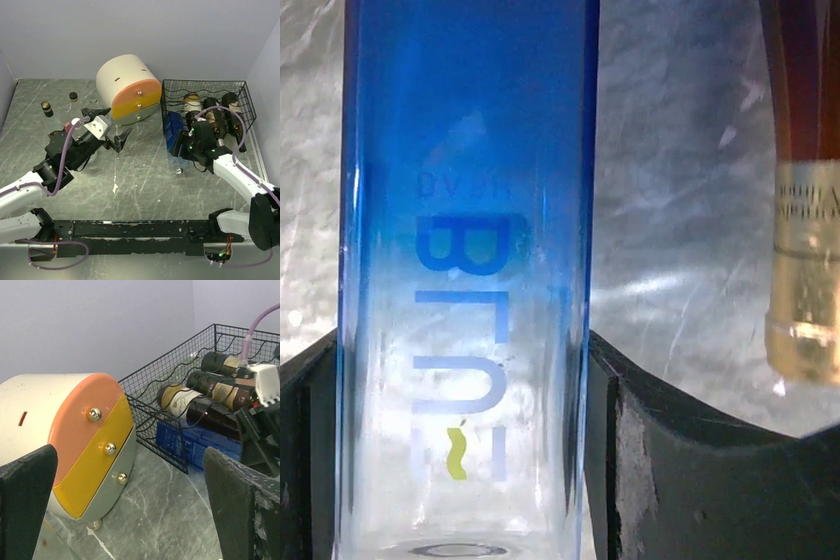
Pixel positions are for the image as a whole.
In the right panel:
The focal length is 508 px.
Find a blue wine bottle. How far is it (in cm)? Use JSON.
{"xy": [464, 175], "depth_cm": 11.6}
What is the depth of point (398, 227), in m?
0.115
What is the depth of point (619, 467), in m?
0.098
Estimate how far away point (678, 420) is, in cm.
7.8
